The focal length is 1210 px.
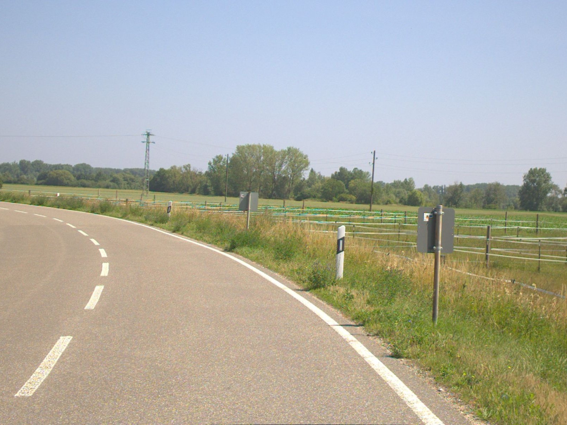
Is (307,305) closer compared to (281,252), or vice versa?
(307,305)

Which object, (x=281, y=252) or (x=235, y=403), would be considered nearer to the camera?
(x=235, y=403)

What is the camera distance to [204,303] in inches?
641

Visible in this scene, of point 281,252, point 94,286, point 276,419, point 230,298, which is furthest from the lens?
point 281,252

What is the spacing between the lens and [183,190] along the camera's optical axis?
48.2m

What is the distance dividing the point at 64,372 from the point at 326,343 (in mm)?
2923

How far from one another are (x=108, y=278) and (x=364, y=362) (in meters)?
10.6

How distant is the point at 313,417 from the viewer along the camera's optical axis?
8213 millimetres

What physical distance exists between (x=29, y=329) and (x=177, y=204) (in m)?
34.5

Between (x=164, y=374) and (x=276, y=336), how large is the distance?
8.95 ft

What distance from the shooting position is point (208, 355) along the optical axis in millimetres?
11237

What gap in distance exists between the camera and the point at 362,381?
381 inches

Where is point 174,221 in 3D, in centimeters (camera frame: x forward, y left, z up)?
(4685, 420, -34)

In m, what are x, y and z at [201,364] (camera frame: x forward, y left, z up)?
(10.65, 0.72, -1.33)

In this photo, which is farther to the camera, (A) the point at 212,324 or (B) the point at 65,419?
(A) the point at 212,324

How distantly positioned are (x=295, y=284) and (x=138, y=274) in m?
3.65

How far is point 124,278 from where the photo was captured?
2053 centimetres

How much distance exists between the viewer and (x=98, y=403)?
8.65 m

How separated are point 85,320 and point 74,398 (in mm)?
5270

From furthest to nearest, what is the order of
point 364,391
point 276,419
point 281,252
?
point 281,252, point 364,391, point 276,419

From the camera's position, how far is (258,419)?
8.18 metres

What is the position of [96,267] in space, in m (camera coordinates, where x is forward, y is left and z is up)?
(23.60, 3.62, -1.05)

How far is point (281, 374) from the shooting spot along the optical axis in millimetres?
10089
